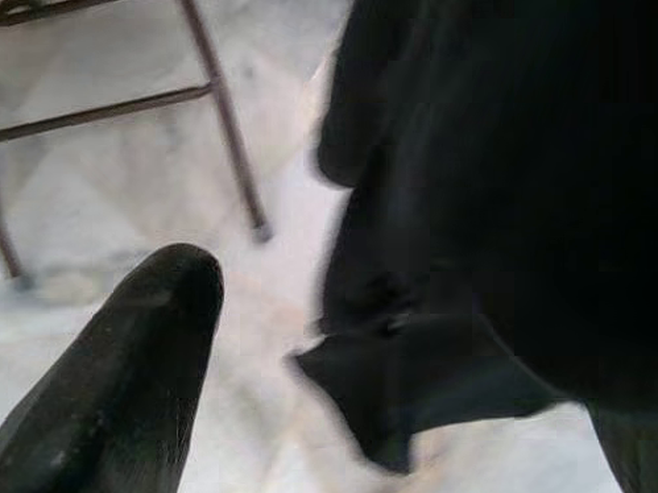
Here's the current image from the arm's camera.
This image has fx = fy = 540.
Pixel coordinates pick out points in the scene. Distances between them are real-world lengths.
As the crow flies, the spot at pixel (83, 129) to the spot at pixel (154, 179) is 18.1 centimeters.
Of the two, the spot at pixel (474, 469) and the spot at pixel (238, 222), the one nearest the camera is the spot at pixel (474, 469).
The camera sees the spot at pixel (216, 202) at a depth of 86.5 centimeters.
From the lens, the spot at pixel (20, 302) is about 87.6 centimeters away.
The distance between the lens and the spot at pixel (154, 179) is 89.9 centimeters.
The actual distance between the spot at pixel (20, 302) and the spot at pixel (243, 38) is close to 58.2 centimeters.
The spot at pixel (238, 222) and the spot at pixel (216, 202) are 5.2 centimeters apart.
